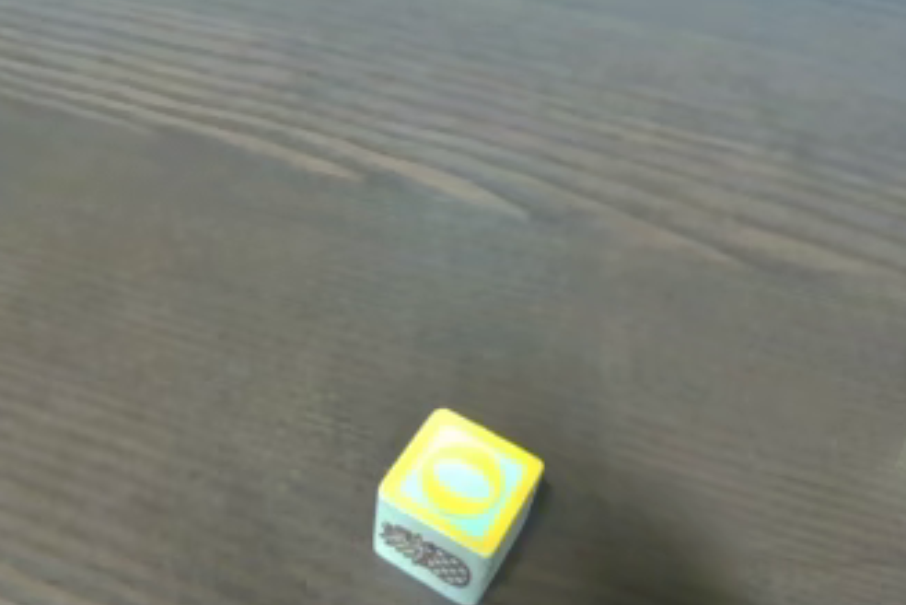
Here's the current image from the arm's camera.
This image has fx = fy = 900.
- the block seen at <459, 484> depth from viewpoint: 0.206 metres.
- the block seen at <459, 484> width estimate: 0.031 metres.
